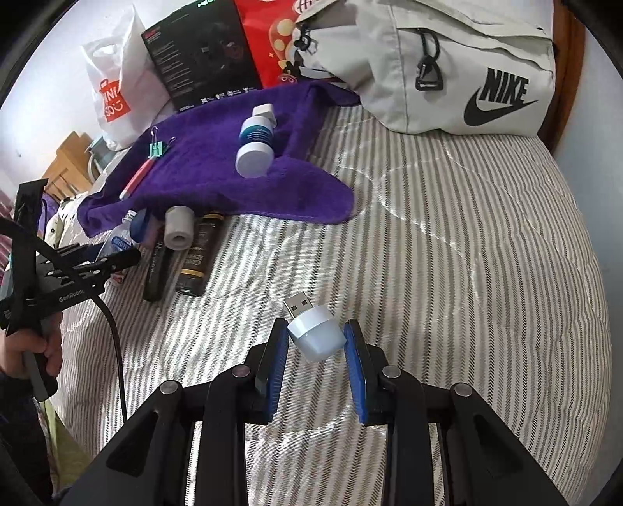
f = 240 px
Operator: How much is the width of the white charger plug at column 316, row 334? Round it. Reply in plain English.
Robot: 1 inch wide.
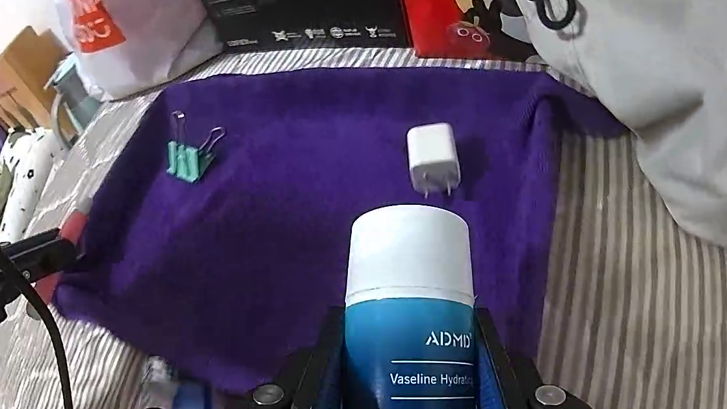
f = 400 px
Operator: How much is the width of the small white plug? Round it. Reply in plain English.
Robot: 1 inch wide.
